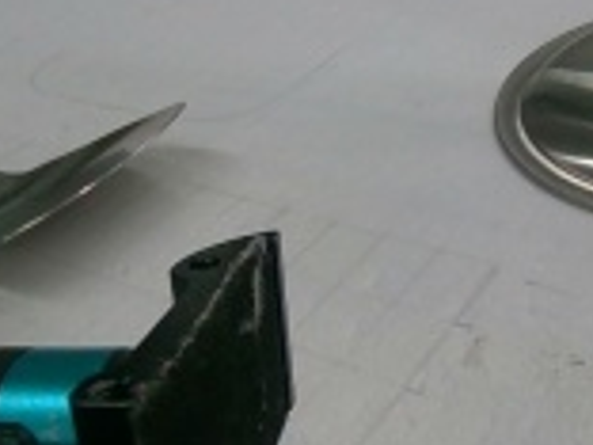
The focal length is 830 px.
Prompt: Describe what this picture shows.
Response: A black gripper part with a teal section sits over a pale, marked surface, with a shiny metal object on the left and a rounded shiny metal object partly in view at the upper right.

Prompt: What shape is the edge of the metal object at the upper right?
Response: Curved, like part of a circle

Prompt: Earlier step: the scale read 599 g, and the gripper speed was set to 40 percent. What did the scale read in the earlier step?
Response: The scale read 599 g.

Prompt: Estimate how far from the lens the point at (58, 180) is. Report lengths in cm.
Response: 29

